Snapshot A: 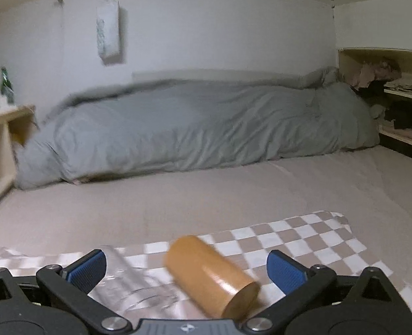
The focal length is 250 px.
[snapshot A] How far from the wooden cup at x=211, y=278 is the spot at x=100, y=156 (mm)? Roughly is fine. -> ~749 millimeters
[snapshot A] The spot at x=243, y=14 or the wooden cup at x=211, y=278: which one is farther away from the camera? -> the spot at x=243, y=14
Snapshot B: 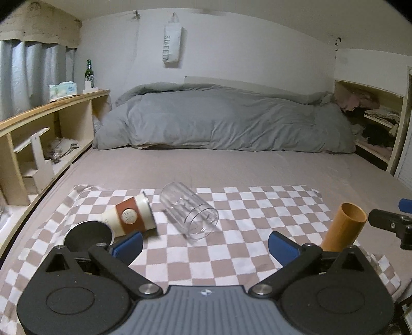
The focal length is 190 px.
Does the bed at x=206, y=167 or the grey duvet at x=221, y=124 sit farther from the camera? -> the grey duvet
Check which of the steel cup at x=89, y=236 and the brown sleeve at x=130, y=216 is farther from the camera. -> the brown sleeve
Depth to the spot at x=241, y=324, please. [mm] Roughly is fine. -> ~44 millimeters
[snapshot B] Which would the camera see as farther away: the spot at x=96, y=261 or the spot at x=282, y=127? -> the spot at x=282, y=127
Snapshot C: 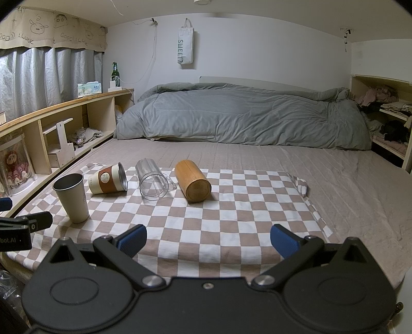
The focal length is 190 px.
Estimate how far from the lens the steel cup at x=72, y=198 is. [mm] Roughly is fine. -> ~350 millimeters
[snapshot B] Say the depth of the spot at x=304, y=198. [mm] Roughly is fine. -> ~555 millimeters
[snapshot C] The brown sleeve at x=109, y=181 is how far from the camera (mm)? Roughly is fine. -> ~476 millimeters
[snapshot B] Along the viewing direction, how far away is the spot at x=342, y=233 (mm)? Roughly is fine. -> ~302 millimeters
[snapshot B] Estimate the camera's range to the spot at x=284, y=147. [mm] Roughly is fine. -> ~1160 millimeters
